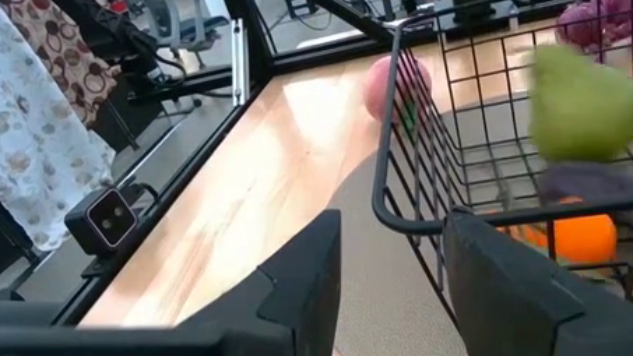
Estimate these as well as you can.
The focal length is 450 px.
the spot at pixel column 260, row 198 further from lens than the spot at pixel column 203, row 144 Answer: No
Is the spot at pixel column 489, row 299 nearer the camera than the spot at pixel column 614, row 41, or is it the reverse? Answer: The spot at pixel column 489, row 299
Compute the depth of the spot at pixel column 370, row 27 in camera coordinates. Roughly is fine. Don't use digits. Answer: Twenty-eight inches
Tell me how far into the scene the spot at pixel column 229, row 108 sits, measured from the camera. Roughly is fine. Don't use digits. Answer: Twenty-nine inches
Quick one: depth of the spot at pixel column 365, row 348? Roughly is fine. Don't use digits. Answer: Eleven inches
In three-dimensional space, how far apart are the spot at pixel column 365, row 348 and the spot at pixel column 229, row 108? Roughly is fine. Don't use digits. Answer: Twenty-one inches
Find the real distance, not the image one, between the spot at pixel column 370, row 27 and the spot at pixel column 489, row 299. Roughly is fine. Don't use digits. Answer: Twenty-seven inches
